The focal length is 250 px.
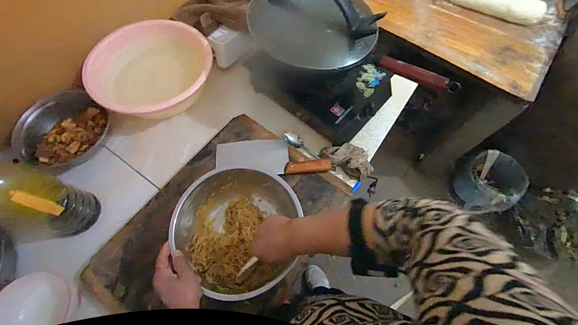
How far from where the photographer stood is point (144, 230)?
0.60 meters

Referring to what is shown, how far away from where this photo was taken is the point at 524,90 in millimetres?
888

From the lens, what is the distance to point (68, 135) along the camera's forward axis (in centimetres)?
68.3

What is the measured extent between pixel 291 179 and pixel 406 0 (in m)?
0.96

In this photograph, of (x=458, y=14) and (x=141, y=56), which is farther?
(x=458, y=14)

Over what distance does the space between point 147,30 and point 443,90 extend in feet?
4.38

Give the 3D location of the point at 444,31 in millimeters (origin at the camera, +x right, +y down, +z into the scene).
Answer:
(621, -525, 1019)

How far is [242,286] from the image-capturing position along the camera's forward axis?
0.51 metres

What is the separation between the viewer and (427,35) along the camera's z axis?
1.02 meters

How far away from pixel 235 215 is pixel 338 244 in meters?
0.31

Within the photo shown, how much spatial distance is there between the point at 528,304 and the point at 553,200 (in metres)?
1.53

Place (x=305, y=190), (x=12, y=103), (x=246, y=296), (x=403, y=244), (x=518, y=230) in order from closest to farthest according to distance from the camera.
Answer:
(x=403, y=244) → (x=246, y=296) → (x=305, y=190) → (x=12, y=103) → (x=518, y=230)

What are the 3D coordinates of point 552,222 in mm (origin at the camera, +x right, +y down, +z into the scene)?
(1248, 283, 1205)

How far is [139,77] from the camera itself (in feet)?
2.70

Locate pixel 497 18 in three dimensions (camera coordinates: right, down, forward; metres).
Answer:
(0.864, -0.595, 1.053)

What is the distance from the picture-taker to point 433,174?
4.613 feet

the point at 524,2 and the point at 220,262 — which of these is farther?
the point at 524,2

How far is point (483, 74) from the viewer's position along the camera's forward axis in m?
0.93

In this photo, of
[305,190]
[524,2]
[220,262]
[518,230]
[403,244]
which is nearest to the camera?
[403,244]

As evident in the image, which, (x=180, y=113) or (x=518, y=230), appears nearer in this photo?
(x=180, y=113)

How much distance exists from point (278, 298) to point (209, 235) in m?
0.20

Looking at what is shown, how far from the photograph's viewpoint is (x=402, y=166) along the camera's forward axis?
5.037ft

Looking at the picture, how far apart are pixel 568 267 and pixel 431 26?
49.49 inches
